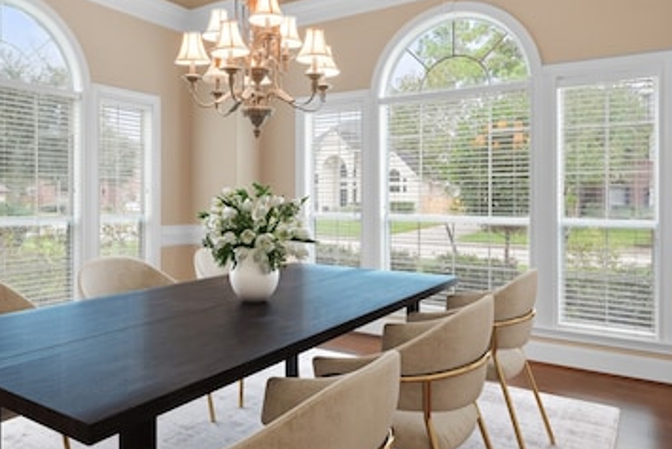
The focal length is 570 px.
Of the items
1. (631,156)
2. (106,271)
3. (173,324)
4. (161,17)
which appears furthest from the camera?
(161,17)

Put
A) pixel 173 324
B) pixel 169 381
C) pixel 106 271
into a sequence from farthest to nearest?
pixel 106 271 > pixel 173 324 > pixel 169 381

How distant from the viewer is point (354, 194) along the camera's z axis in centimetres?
504

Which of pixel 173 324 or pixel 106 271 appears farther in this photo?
pixel 106 271

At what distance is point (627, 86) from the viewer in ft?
13.2

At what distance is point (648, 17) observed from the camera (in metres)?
3.93

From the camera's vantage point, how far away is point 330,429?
1.11 meters

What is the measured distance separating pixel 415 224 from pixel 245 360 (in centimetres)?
335

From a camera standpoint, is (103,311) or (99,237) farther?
(99,237)

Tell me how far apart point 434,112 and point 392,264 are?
1.29m

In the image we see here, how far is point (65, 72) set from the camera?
14.0 ft

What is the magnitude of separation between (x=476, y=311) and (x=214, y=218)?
1.11 metres

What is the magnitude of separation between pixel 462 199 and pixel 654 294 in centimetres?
138

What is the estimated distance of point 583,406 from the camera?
137 inches

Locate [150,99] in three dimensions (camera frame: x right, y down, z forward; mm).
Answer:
(-1695, -1135, 4971)

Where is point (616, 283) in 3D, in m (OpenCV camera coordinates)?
(1.85, 0.39, 4.14)

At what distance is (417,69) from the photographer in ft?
15.6

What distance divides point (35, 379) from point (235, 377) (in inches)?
20.3

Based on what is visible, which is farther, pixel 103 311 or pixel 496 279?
pixel 496 279

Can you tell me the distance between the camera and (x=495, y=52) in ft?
14.7

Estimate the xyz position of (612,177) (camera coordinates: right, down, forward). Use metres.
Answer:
(1.82, -0.33, 4.10)

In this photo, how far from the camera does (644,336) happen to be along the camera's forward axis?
13.3 feet

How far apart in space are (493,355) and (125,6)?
4.10 m
